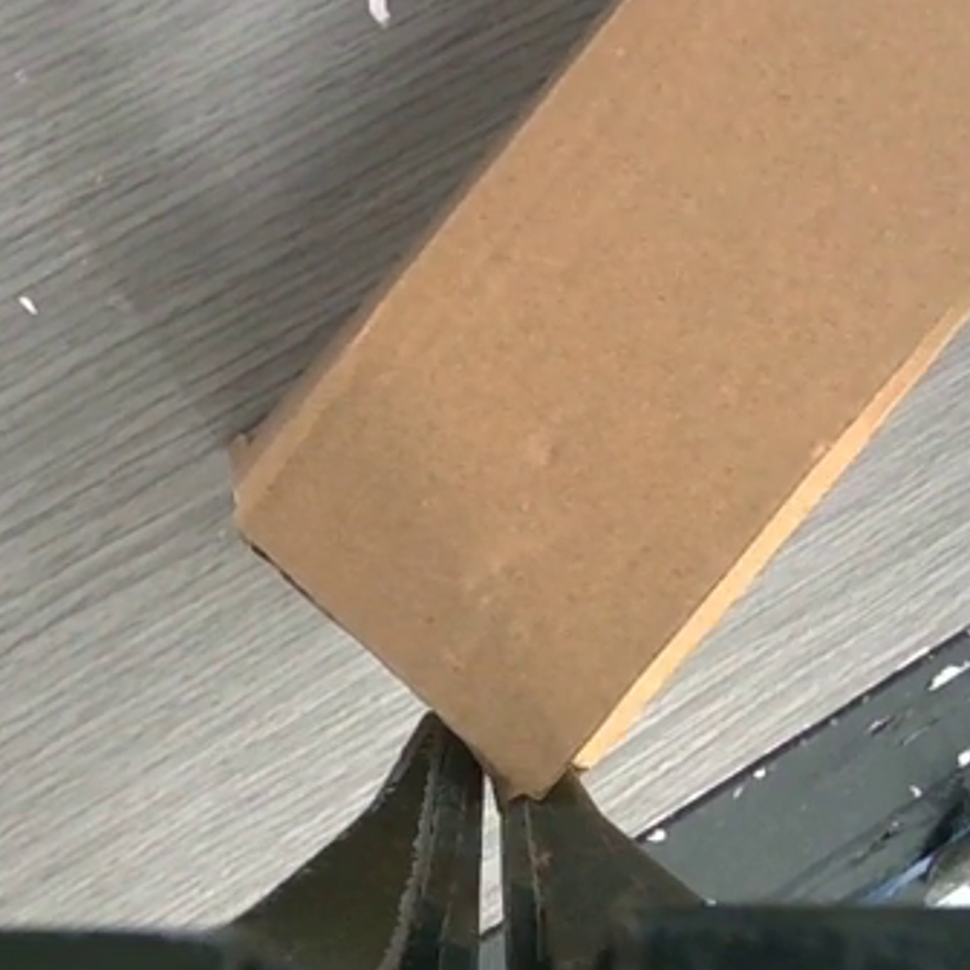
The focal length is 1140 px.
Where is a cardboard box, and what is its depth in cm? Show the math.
Pixel: (821, 125)
Edges: (571, 64), (924, 362)
Size in the image = √((924 − 571)² + (362 − 64)²) = 462 px
Physical size ≈ 5.0 cm
Distance = focal length × physical size / size in the image = 1140 × 5.0 / 462 = 12.3 cm
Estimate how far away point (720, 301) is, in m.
0.122
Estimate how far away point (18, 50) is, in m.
0.182
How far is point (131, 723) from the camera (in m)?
0.227
